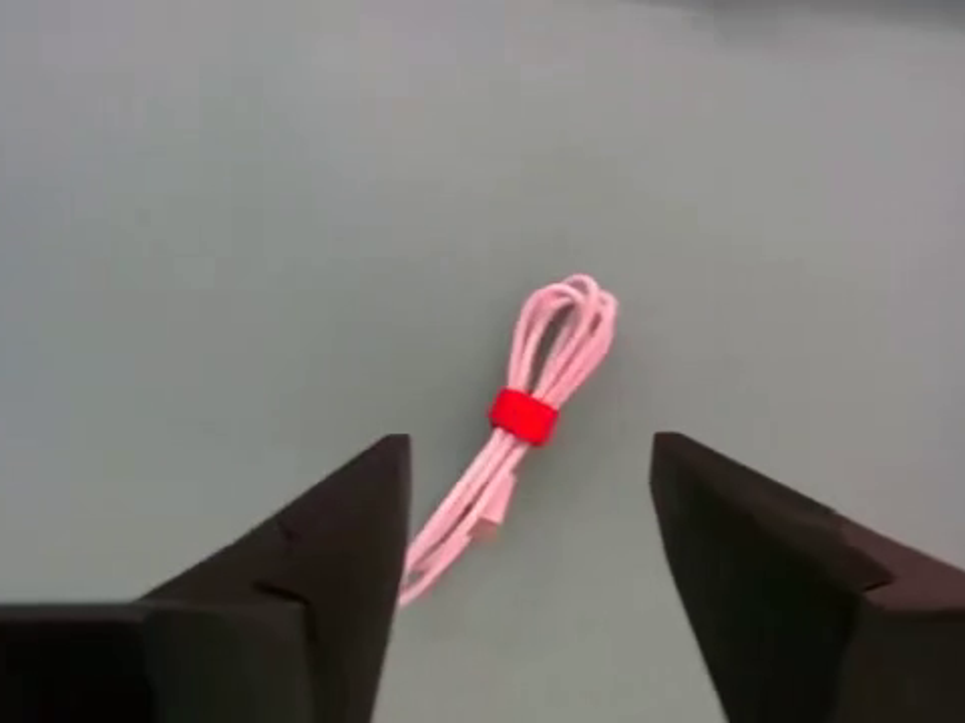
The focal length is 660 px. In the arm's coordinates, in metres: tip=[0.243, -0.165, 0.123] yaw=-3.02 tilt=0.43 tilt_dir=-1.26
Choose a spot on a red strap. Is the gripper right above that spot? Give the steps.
Red strap: at (521, 414)
Going straight down, the gripper lands at: (543, 436)
Gap right in the picture: about -0.007 m
Gap up in the picture: about 0.007 m
Picture right, in the arm's axes = (cos(yaw), sin(yaw)) = (cos(-3.02), sin(-3.02)) = (-0.993, -0.121)
Picture up, in the arm's axes = (-sin(yaw), cos(yaw)) = (0.121, -0.993)
Move = gap right * picture right + gap up * picture up = -0.007 * (-0.993, -0.121) + 0.007 * (0.121, -0.993) = (0.008, -0.006) m
Goal = tip + move = (0.243, -0.165) + (0.008, -0.006) = (0.251, -0.171) m
Distance to move = sqrt(0.008^2 + (-0.006)^2) = 0.010 m
Lined up (within 0.02 m)? 0.010 < 0.02, so yes
